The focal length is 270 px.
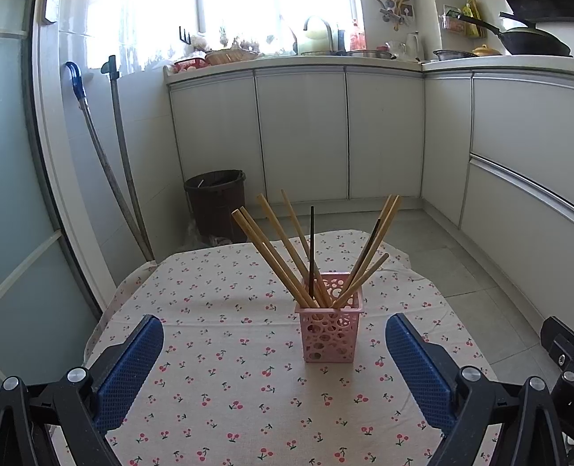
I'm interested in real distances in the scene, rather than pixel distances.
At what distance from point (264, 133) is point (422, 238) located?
2.785ft

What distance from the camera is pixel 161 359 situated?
13.64 inches

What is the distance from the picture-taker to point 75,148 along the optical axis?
482mm

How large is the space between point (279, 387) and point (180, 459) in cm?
15.6

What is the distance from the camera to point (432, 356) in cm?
7.1

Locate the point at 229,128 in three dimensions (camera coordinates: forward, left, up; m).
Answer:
(1.160, 0.255, 0.474)

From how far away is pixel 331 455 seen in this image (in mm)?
218

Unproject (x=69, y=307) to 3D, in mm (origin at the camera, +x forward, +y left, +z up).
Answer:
(363, 388, -130)

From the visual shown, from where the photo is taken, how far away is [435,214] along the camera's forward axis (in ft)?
4.017

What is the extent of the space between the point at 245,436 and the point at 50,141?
0.522m

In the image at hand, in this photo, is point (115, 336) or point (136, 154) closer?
point (115, 336)

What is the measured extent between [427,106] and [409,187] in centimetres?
43.6

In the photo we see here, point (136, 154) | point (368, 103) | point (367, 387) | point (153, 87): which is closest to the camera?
point (367, 387)

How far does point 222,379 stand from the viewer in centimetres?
31.9

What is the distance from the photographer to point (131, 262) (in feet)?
2.421

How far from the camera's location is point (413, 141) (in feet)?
3.930

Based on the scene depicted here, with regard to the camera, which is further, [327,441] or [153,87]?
[153,87]

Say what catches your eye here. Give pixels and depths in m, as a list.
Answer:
- pink perforated holder [330, 333]: 0.310 m
- cherry-print tablecloth [231, 395]: 0.296 m
- dark bin [215, 199]: 1.015 m
